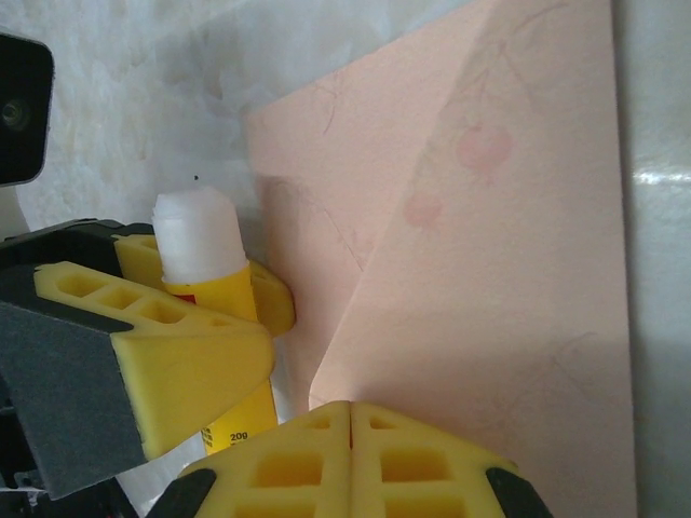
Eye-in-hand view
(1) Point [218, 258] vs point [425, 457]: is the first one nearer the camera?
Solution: no
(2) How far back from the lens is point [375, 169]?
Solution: 4.2 in
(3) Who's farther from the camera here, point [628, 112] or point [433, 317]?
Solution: point [433, 317]
